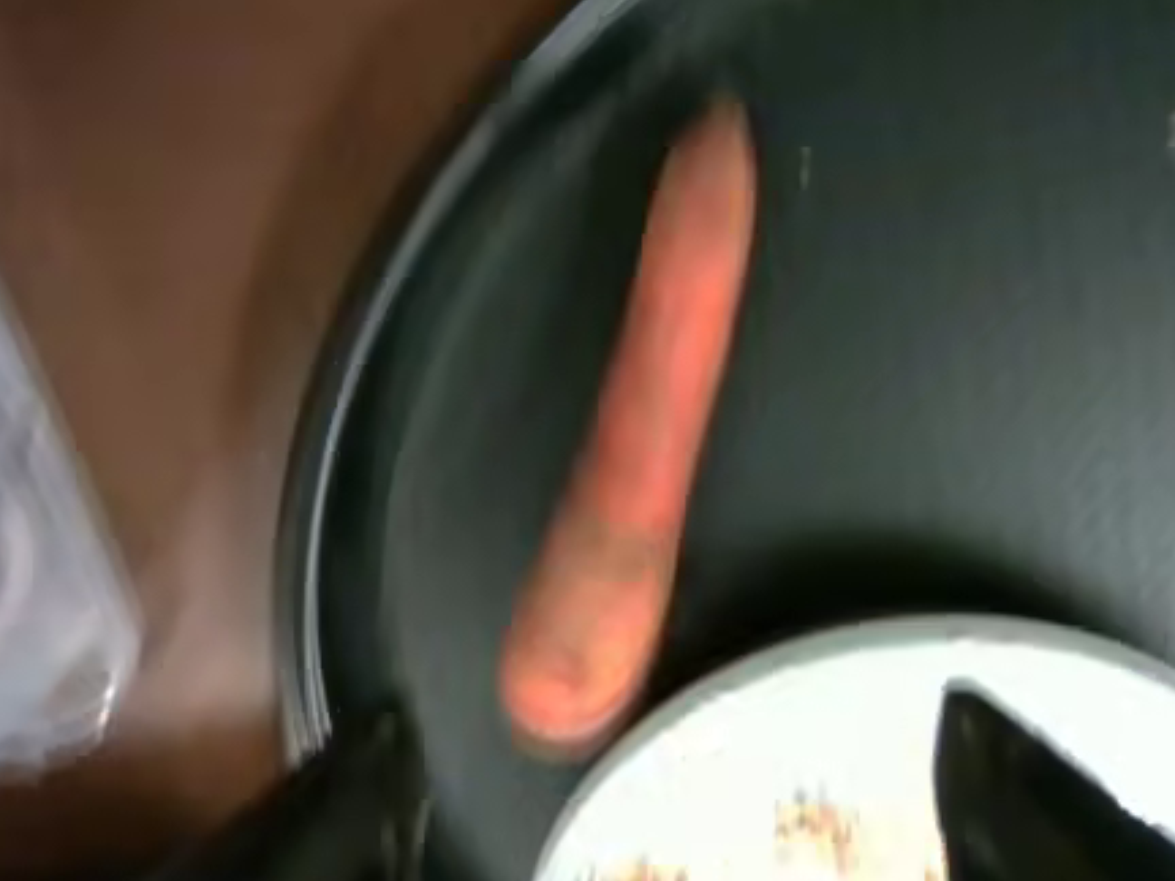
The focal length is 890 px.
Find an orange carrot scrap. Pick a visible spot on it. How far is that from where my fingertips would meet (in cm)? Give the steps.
Where the fingertips would meet: at (678, 733), depth: about 9.5 cm
Orange carrot scrap: at (643, 420), depth: about 17.0 cm
Forward = object depth - fingertip depth = 17.0 - 9.5 = 7.5 cm
Right of the fingertips: about -0.8 cm
Down from the fingertips: about -3.4 cm
Straight-line distance = sqrt(forward^2 + right^2 + down^2) = sqrt(7.5^2 + (-0.8)^2 + (-3.4)^2) = 8.3 cm
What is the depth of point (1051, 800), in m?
0.07
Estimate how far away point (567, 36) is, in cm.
16.5
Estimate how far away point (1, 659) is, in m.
0.19
